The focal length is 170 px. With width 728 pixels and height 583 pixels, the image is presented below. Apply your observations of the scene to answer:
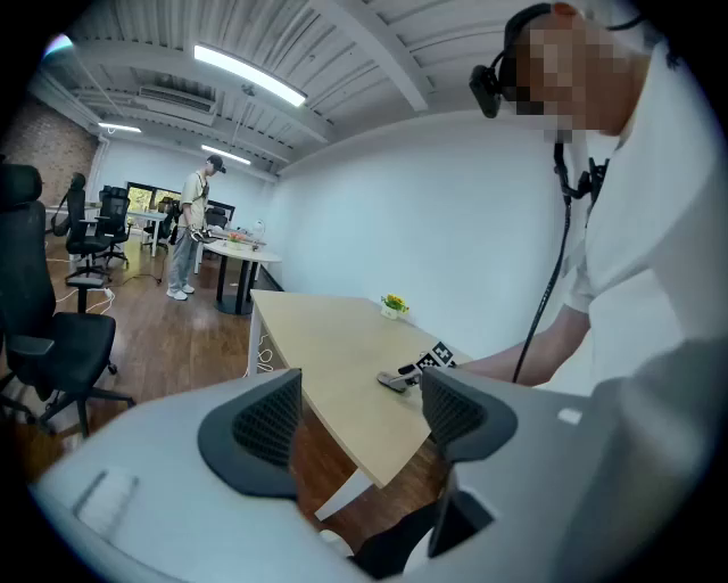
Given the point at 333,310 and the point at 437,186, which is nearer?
the point at 333,310

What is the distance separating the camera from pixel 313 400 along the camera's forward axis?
0.376 metres

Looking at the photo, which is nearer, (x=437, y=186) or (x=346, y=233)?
(x=437, y=186)

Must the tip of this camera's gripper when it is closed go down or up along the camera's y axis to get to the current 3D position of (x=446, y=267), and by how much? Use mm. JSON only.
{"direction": "up", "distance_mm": 214}

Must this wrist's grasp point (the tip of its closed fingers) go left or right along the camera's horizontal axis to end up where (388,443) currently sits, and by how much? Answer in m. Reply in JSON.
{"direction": "right", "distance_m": 0.049}

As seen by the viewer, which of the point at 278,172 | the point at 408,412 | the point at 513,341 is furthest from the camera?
the point at 278,172

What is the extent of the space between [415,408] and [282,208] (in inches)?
172.21

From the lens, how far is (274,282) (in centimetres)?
338.0

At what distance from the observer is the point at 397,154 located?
1.530 m

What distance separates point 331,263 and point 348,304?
0.981 m

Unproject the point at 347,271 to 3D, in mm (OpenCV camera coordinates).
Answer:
(-178, -194, 1884)

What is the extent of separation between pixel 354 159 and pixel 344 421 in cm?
264.8

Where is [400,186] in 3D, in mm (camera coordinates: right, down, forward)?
(359, -990, 1485)

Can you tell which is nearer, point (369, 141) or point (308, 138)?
point (369, 141)

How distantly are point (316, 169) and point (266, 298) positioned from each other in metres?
2.945

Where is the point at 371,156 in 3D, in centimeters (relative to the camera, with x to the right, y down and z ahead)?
(9.6, -162.0, 179.0)

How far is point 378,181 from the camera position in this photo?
168.2 cm

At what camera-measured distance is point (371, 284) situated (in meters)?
1.639

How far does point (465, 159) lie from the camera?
42.05 inches

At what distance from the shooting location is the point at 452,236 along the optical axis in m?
1.154

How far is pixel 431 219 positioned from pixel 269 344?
6.333 feet

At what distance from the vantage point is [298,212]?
293.4cm

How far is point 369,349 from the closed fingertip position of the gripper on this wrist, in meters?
0.653

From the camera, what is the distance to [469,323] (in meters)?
1.033

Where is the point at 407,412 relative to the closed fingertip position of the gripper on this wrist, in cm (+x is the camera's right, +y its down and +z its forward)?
(11.9, 30.4, 31.4)

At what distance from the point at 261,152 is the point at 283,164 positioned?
0.940 metres

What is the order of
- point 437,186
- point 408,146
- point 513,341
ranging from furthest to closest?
point 408,146, point 437,186, point 513,341
